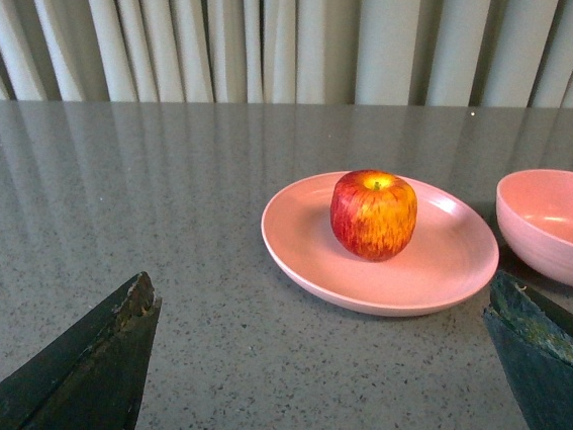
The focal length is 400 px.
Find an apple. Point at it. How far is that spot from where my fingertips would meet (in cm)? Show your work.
Where the fingertips would meet: pixel (312, 278), depth ≈ 10.2 cm
Apple: pixel (373, 209), depth ≈ 30.5 cm
Forward = object depth − fingertip depth = 30.5 − 10.2 = 20.3 cm
Right of the fingertips ≈ 6.4 cm
Down from the fingertips ≈ -0.9 cm
Straight-line distance = √(forward² + right² + down²) = √(20.3² + 6.4² + (-0.9)²) = 21.3 cm
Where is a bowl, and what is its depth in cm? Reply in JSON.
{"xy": [548, 209], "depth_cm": 37.9}
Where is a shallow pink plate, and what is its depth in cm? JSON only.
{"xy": [450, 260], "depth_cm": 33.6}
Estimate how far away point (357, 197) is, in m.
0.313
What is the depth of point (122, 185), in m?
0.465
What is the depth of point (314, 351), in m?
0.262
